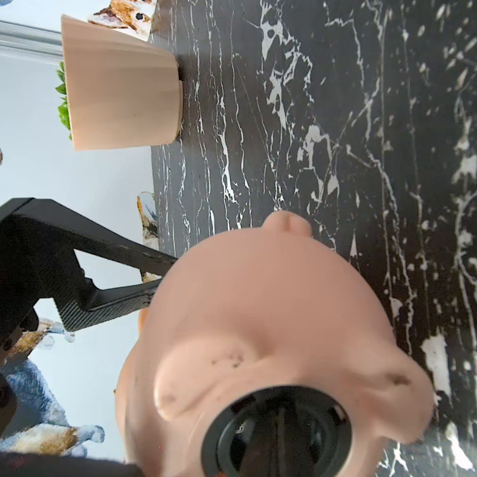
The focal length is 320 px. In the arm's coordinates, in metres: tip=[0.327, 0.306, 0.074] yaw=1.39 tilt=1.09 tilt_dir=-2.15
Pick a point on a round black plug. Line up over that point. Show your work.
Round black plug: at (224, 438)
Spot straight below the gripper: (283, 419)
Gap right in the image ~ 0.005 m, after correcting for the viewing angle (in raw pixels, the point is left of the landing spot)
Gap up in the image ~ 0.005 m, after correcting for the viewing angle (in raw pixels, the point is below the landing spot)
Image right, in the arm's axes = (cos(yaw), sin(yaw)) = (cos(1.39), sin(1.39)) = (0.180, 0.984)
Image up, in the arm's axes = (-sin(yaw), cos(yaw)) = (-0.984, 0.180)
Move = gap right * image right + gap up * image up = 0.005 * (0.180, 0.984) + 0.005 * (-0.984, 0.180) = (-0.004, 0.006) m
New position = tip + move = (0.327, 0.306) + (-0.004, 0.006) = (0.323, 0.312) m
Distance to move = sqrt((-0.004)**2 + 0.006**2) = 0.007 m
Already lined up (within 0.02 m)? 0.007 < 0.02, so yes
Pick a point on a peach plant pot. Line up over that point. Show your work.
Peach plant pot: at (121, 87)
Spot straight below the gripper: (283, 419)
Gap right in the image ~ -0.322 m
Gap up in the image ~ 0.174 m
Image right, in the arm's axes = (cos(yaw), sin(yaw)) = (cos(1.39), sin(1.39)) = (0.180, 0.984)
Image up, in the arm's axes = (-sin(yaw), cos(yaw)) = (-0.984, 0.180)
Move = gap right * image right + gap up * image up = -0.322 * (0.180, 0.984) + 0.174 * (-0.984, 0.180) = (-0.229, -0.286) m
New position = tip + move = (0.327, 0.306) + (-0.229, -0.286) = (0.098, 0.020) m
Distance to move = sqrt((-0.229)**2 + (-0.286)**2) = 0.366 m
Already lined up (within 0.02 m)? 0.366 >= 0.02, so no
